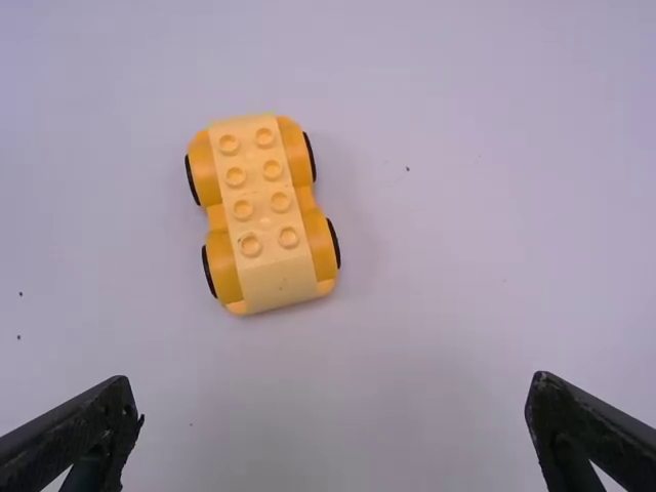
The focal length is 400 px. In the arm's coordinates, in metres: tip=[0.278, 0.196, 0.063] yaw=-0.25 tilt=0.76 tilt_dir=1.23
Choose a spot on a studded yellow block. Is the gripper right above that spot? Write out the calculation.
Studded yellow block: pixel (272, 248)
Going straight down, the gripper lands at: (313, 386)
Gap right in the image ≈ -0.019 m
Gap up in the image ≈ 0.056 m
Image right, in the arm's axes = (cos(yaw), sin(yaw)) = (cos(-0.25), sin(-0.25)) = (0.969, -0.247)
Image up, in the arm's axes = (-sin(yaw), cos(yaw)) = (0.247, 0.969)
Move = gap right × image right + gap up × image up = -0.019 × (0.969, -0.247) + 0.056 × (0.247, 0.969) = (-0.005, 0.059) m
Target = tip + move = (0.278, 0.196) + (-0.005, 0.059) = (0.273, 0.255) m
Distance to move = √((-0.005)² + 0.059²) = 0.059 m
Lined up (within 0.02 m)? 0.059 ≥ 0.02, so no
